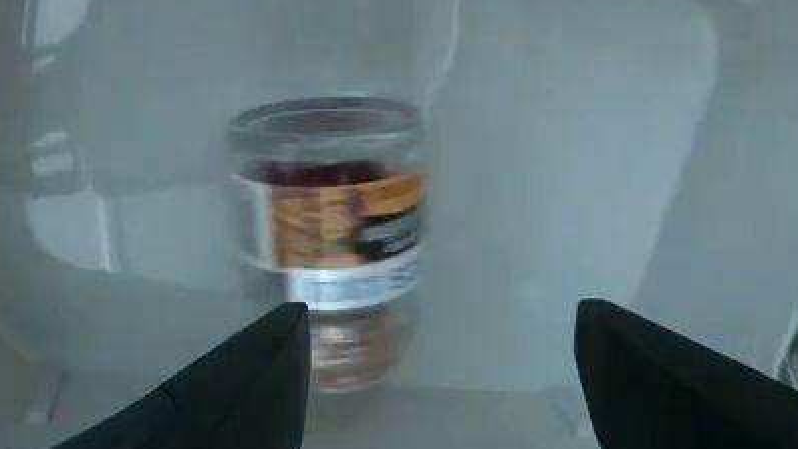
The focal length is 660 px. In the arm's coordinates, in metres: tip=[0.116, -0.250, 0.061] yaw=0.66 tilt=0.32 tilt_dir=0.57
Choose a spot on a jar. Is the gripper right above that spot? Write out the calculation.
Jar: pixel (325, 184)
Spot straight below the gripper: (349, 225)
Gap right in the picture ≈ -0.005 m
Gap up in the picture ≈ 0.009 m
Picture right, in the arm's axes = (cos(yaw), sin(yaw)) = (cos(0.66), sin(0.66)) = (0.790, 0.613)
Picture up, in the arm's axes = (-sin(yaw), cos(yaw)) = (-0.613, 0.790)
Move = gap right × picture right + gap up × picture up = -0.005 × (0.790, 0.613) + 0.009 × (-0.613, 0.790) = (-0.009, 0.004) m
New position = tip + move = (0.116, -0.250) + (-0.009, 0.004) = (0.107, -0.246) m
Length of the move = √((-0.009)² + 0.004²) = 0.010 m
Lined up (within 0.02 m)? 0.010 < 0.02, so yes
